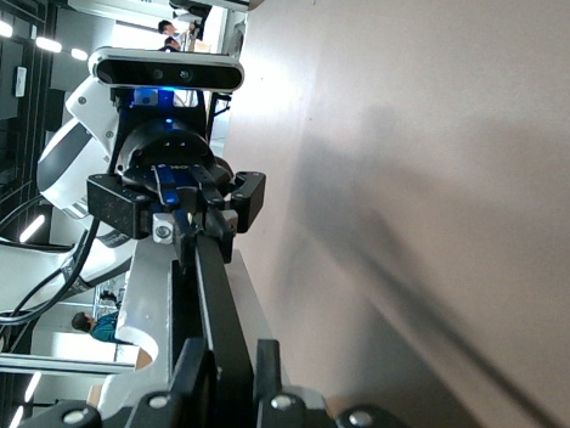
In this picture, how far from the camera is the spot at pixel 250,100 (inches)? About 40.1 inches from the camera.
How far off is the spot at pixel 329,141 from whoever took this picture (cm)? Looks like 50.8 centimeters.
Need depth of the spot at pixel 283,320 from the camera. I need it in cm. The spot at pixel 283,320 sits about 58.4 centimeters away.
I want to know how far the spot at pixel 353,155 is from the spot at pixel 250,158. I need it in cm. approx 50.4 centimeters
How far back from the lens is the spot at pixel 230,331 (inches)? Estimated at 6.3 inches.
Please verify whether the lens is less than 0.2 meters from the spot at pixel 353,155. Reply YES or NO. NO.
